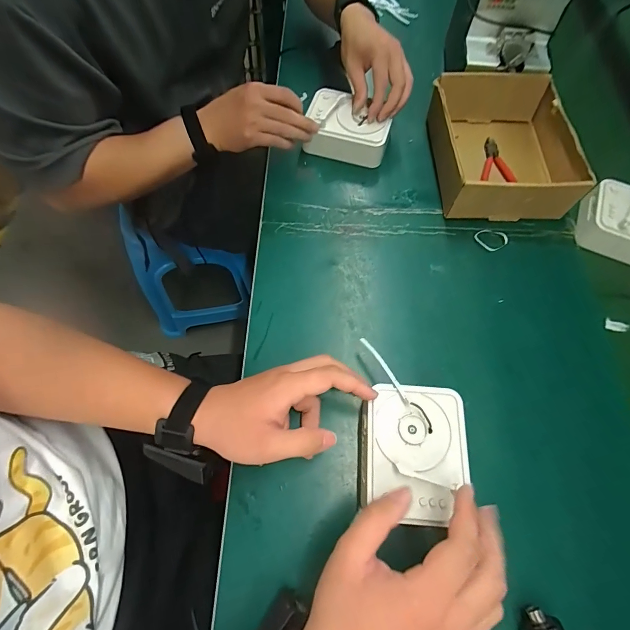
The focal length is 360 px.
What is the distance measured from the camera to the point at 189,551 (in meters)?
0.428

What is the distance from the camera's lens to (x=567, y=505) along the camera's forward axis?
1.337ft

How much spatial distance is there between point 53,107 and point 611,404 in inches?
29.58

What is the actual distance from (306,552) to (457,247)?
409mm

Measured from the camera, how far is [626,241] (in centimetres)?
47.7

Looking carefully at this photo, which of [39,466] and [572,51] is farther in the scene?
[572,51]

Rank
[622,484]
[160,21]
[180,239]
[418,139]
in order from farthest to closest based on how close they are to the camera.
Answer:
[180,239] > [418,139] > [160,21] > [622,484]

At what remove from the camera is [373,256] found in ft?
1.589

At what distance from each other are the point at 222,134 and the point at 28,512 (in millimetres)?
465

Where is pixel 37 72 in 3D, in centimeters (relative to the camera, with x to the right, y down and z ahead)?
(-30.8, -27.0, 39.9)

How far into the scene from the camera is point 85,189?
1.607 ft

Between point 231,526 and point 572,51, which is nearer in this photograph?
point 231,526

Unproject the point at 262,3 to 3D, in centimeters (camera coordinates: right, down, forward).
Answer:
(-10.0, -60.0, 69.1)

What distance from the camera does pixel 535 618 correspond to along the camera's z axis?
1.031 feet

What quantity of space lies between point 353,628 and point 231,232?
24.33 inches

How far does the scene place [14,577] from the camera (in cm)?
28.9

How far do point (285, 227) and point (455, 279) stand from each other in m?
0.241

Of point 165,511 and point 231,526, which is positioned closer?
point 231,526

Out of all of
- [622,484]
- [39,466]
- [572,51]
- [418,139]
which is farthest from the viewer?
[572,51]

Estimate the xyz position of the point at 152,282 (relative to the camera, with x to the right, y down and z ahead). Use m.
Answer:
(-0.420, -0.085, 0.930)

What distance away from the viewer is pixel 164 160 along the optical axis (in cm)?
49.5

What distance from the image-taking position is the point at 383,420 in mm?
360

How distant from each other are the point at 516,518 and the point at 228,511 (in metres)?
0.324
